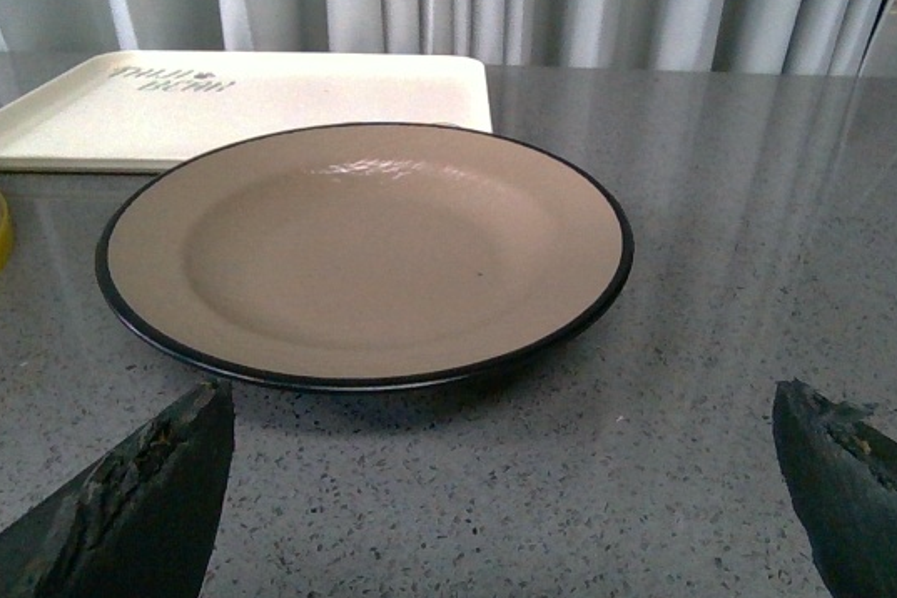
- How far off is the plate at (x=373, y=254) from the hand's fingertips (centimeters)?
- ~22.7 centimeters
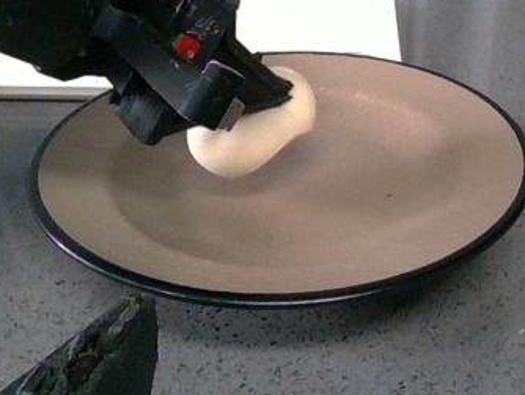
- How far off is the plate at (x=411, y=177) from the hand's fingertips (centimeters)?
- ~21.2 centimeters
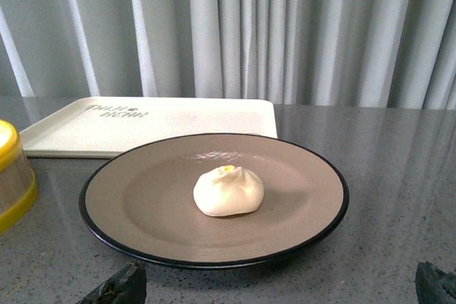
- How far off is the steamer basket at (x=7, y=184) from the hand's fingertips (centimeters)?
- ~31.0 centimeters
